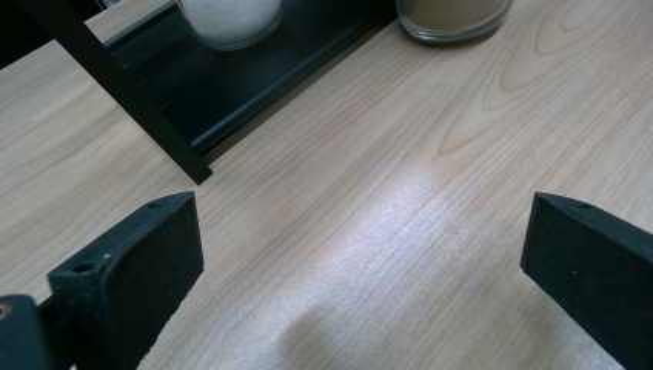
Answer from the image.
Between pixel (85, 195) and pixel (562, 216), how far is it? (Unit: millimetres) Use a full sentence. A string stretched from pixel (562, 216) to pixel (85, 195) would measure 222 millimetres.
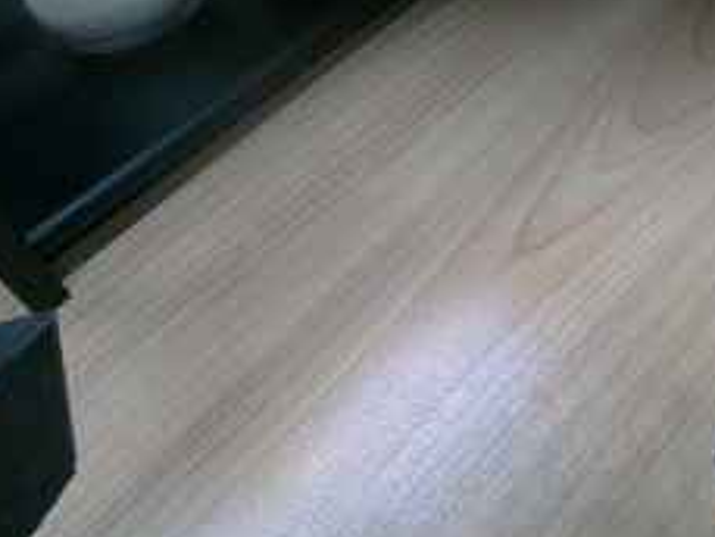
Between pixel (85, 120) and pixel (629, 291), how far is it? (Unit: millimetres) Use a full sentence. A string stretched from pixel (629, 291) to pixel (85, 120) would measure 158 millimetres.
